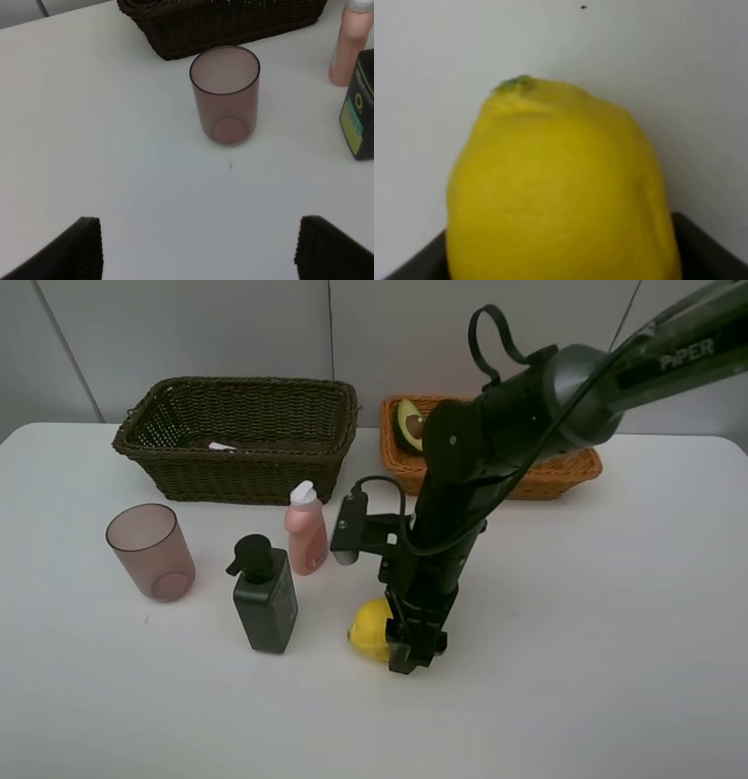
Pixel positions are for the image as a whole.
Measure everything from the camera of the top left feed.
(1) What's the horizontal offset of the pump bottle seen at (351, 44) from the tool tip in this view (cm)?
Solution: 17 centimeters right
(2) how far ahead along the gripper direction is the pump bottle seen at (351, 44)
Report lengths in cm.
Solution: 29 centimeters
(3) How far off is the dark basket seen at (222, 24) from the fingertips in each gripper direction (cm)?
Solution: 4 centimeters right / 4 centimeters up / 38 centimeters forward
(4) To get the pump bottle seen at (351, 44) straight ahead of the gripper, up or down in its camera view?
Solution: Up
